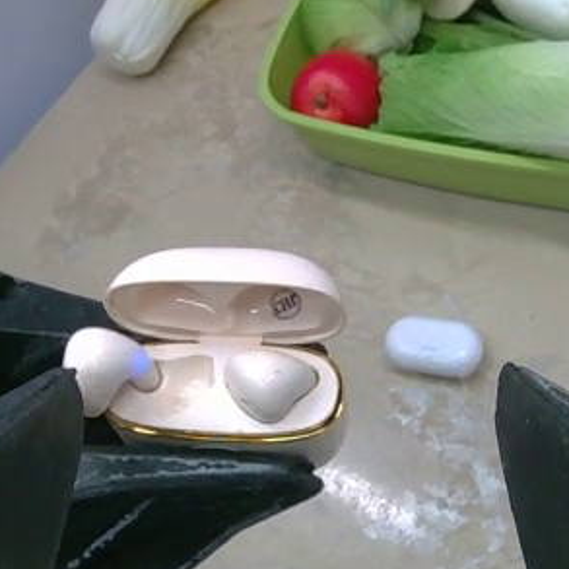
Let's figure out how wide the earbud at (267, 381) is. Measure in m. 0.014 m.
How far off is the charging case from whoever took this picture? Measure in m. 0.166 m.
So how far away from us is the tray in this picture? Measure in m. 0.528 m.
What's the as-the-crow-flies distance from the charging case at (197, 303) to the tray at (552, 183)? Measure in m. 0.420 m.
